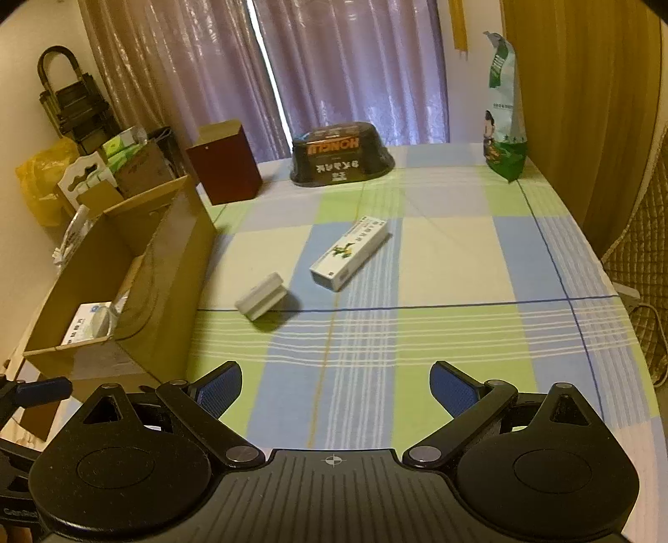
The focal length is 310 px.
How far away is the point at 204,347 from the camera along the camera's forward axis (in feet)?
1.244

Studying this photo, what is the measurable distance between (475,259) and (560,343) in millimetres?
162

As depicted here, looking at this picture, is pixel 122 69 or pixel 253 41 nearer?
pixel 253 41

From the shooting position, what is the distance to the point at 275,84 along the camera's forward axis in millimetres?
1279

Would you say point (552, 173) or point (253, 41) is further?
point (253, 41)

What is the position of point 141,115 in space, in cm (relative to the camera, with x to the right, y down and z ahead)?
(-119.0, -108.1, 145.1)

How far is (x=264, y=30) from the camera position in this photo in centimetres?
105.5

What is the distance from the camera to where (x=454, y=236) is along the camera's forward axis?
423mm

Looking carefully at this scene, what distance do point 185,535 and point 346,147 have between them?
58.7cm

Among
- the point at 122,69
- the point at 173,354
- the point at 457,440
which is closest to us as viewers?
the point at 457,440

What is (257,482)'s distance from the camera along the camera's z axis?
0.161 feet

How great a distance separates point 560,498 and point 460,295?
337 mm

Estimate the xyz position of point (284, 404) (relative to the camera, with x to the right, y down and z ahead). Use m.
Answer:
(-0.050, 0.119, 0.305)

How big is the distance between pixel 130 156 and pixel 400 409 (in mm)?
1369

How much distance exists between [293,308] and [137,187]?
1.122 meters

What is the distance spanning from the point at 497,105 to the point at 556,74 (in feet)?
0.886

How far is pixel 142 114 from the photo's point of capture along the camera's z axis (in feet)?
4.744

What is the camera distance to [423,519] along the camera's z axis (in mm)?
40

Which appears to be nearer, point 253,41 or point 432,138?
point 253,41

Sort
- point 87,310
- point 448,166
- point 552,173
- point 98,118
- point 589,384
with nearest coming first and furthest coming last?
point 589,384 → point 87,310 → point 448,166 → point 552,173 → point 98,118

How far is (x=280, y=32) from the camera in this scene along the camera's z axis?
107.9 cm

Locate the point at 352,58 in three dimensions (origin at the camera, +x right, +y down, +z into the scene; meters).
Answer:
(0.094, -1.074, 1.165)

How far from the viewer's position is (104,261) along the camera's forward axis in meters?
0.469
